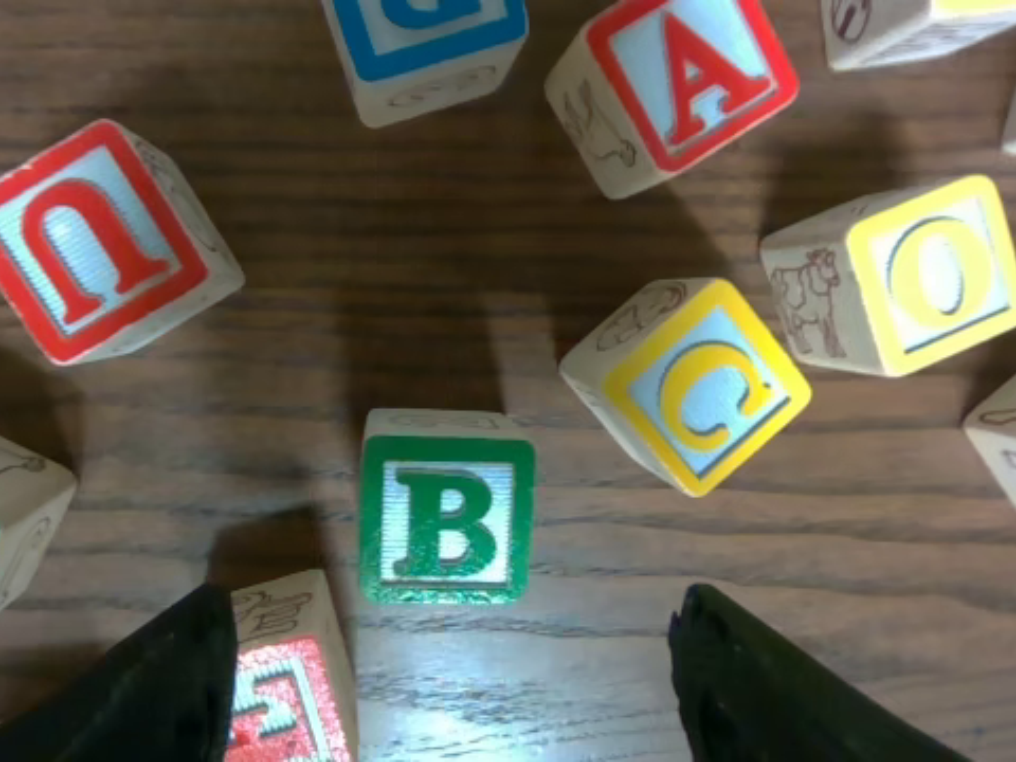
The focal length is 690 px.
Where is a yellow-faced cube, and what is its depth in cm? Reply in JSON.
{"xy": [894, 271], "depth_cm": 12.3}
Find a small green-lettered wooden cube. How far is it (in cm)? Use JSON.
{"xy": [447, 475], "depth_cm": 11.9}
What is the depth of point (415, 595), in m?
0.122
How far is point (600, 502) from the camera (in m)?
0.154
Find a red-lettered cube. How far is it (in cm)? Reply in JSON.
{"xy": [672, 75], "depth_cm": 11.5}
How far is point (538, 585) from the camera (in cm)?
15.5
